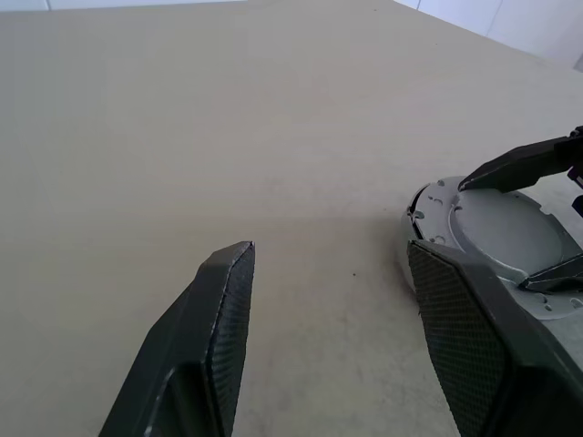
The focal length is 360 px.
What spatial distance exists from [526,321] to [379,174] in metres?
0.221

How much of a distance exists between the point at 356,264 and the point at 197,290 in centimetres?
14.7

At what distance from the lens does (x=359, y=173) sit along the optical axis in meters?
0.273

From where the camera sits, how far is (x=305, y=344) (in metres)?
0.168

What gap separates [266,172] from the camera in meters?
0.261

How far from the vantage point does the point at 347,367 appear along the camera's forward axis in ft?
0.533

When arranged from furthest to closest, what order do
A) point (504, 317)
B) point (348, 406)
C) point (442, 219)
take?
point (442, 219) > point (348, 406) > point (504, 317)

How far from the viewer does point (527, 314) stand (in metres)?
0.065

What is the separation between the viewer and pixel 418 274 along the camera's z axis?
0.327ft

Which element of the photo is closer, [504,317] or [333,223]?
[504,317]

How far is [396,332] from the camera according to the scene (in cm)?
17.8

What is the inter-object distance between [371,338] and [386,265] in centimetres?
5.0

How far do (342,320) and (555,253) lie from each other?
11.4 centimetres

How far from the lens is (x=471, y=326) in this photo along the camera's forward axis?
6.9cm

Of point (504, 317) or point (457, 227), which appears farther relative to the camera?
point (457, 227)

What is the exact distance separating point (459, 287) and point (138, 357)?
6.2 cm

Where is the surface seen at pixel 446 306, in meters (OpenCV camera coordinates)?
(0.034, 0.019, 0.079)

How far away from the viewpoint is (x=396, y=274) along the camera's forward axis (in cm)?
20.6

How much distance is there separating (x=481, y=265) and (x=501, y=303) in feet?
0.039

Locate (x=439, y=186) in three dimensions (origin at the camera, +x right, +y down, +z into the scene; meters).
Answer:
(0.090, -0.022, 0.220)

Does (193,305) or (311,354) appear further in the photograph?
(311,354)

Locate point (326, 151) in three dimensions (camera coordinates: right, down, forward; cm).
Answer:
(2.7, -5.7, 29.0)

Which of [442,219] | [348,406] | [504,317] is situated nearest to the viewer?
[504,317]
